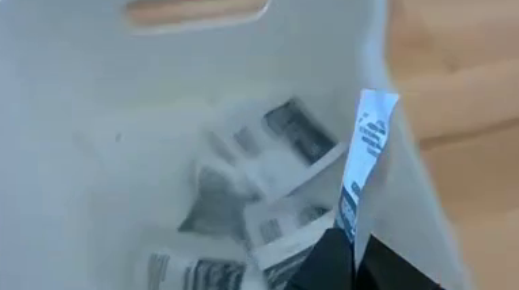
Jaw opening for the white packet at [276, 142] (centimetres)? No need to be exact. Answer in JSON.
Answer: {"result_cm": 5}
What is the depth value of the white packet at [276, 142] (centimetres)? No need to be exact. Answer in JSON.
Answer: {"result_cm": 21}
